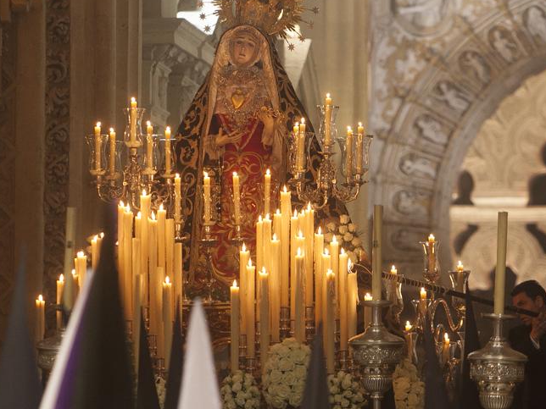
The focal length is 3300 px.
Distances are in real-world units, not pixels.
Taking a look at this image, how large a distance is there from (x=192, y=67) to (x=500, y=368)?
17881 mm

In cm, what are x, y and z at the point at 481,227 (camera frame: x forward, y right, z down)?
(4452, 282, 31)

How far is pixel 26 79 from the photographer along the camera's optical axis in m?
20.3

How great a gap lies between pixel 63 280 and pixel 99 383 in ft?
23.8

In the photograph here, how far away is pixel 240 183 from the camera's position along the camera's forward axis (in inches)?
658

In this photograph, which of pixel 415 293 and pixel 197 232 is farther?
pixel 415 293

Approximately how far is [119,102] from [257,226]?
679 centimetres

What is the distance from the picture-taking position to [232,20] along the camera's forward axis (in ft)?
56.7

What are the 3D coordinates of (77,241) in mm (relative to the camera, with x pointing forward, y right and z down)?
(20032, -1187, 227)

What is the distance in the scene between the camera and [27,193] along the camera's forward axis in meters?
20.1

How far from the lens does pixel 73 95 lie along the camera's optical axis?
20.9m

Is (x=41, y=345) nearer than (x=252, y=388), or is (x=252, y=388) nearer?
(x=41, y=345)

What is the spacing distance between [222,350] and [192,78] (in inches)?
476

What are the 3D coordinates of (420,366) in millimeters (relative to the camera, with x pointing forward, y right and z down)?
(15333, 688, 753)

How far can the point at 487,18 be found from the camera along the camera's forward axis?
4175 cm

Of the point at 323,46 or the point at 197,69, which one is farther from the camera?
the point at 323,46

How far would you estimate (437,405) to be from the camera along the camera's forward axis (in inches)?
355

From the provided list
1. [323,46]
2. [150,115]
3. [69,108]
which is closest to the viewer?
[69,108]

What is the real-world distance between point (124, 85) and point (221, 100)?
501 cm

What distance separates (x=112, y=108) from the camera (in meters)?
21.4

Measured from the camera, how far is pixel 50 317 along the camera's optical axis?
640 inches

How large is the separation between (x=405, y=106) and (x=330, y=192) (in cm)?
2519

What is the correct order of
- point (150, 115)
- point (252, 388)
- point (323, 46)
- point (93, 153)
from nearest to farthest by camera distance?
point (252, 388), point (93, 153), point (150, 115), point (323, 46)
